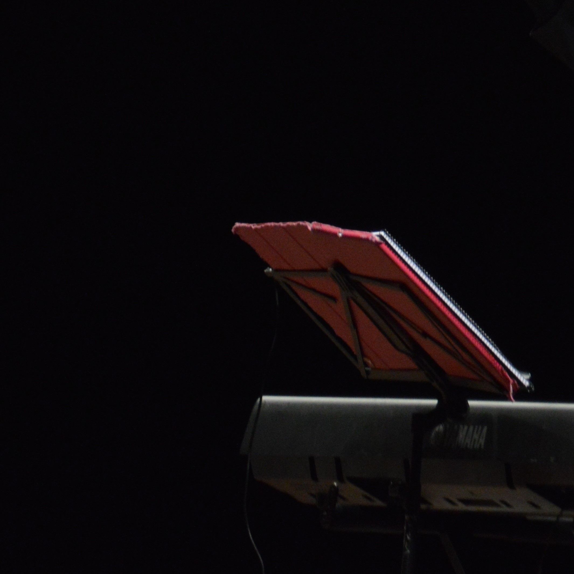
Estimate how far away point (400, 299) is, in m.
11.112
